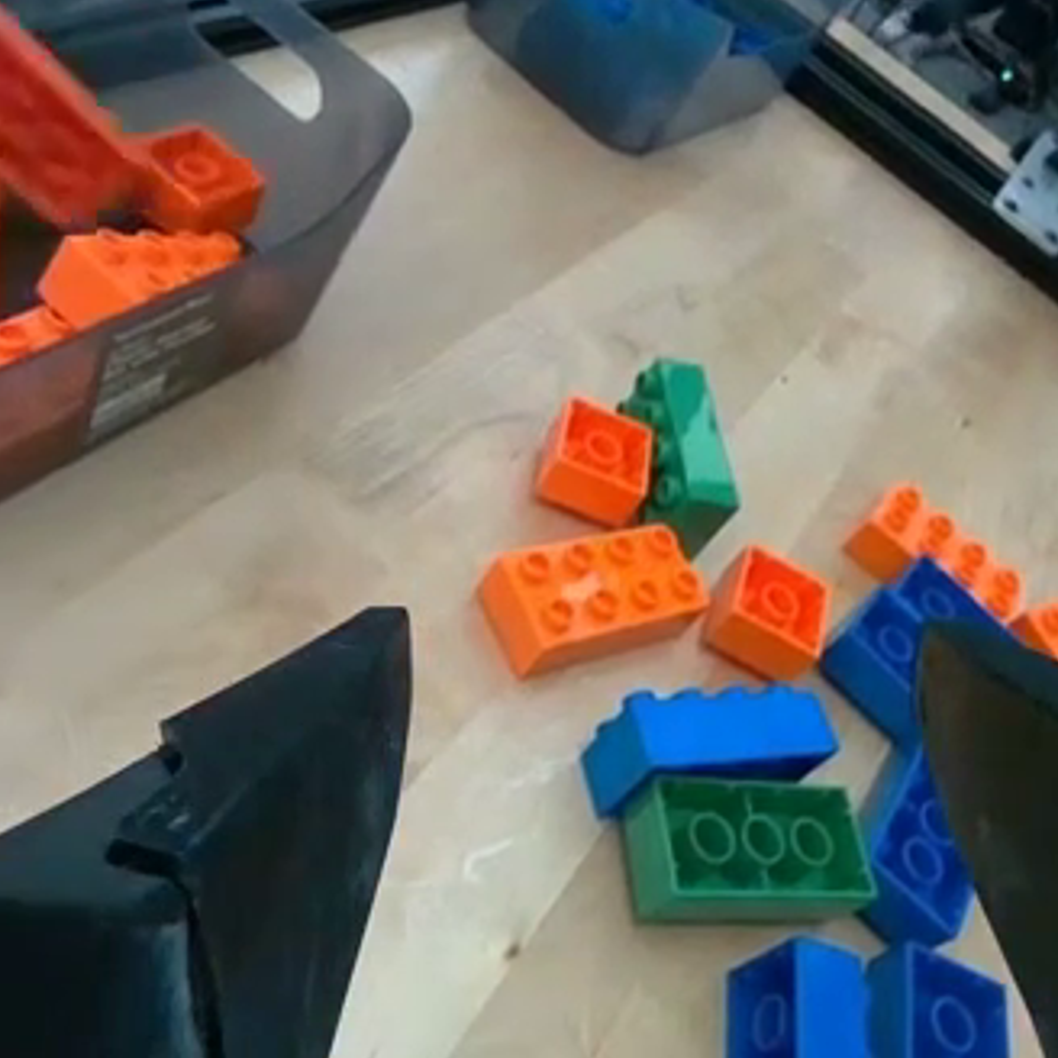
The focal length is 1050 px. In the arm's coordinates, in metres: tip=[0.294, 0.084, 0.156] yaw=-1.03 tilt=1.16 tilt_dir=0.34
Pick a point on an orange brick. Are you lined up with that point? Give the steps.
Orange brick: pixel (4, 88)
Spot straight below the gripper: below the image
Error right in the image ≈ -0.141 m
Error up in the image ≈ 0.229 m
Image right, in the arm's axes = (cos(yaw), sin(yaw)) = (cos(-1.03), sin(-1.03)) = (0.515, -0.857)
Image up, in the arm's axes = (-sin(yaw), cos(yaw)) = (0.857, 0.515)
Move = error right × image right + error up × image up = -0.141 × (0.515, -0.857) + 0.229 × (0.857, 0.515) = (0.124, 0.239) m
Goal = tip + move = (0.294, 0.084) + (0.124, 0.239) = (0.418, 0.323) m
Distance to move = √(0.124² + 0.239²) = 0.269 m
Lined up (within 0.02 m)? 0.269 ≥ 0.02, so no
